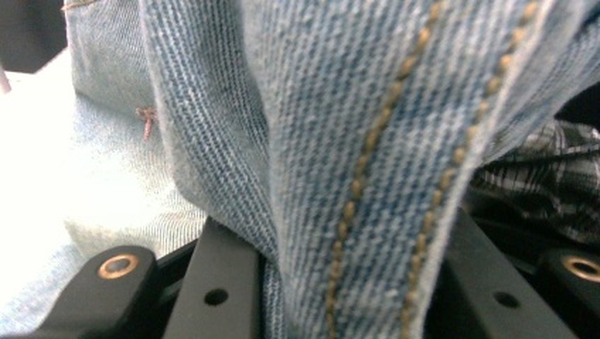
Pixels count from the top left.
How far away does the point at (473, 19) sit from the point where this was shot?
4.3 centimetres.
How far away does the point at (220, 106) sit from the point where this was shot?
6.7 centimetres.
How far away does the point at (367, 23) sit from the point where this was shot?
4.5 centimetres.
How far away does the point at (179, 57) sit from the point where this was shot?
6.4 centimetres.
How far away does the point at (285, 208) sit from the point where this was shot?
5.8 centimetres.
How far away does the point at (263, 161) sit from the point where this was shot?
6.8 centimetres.
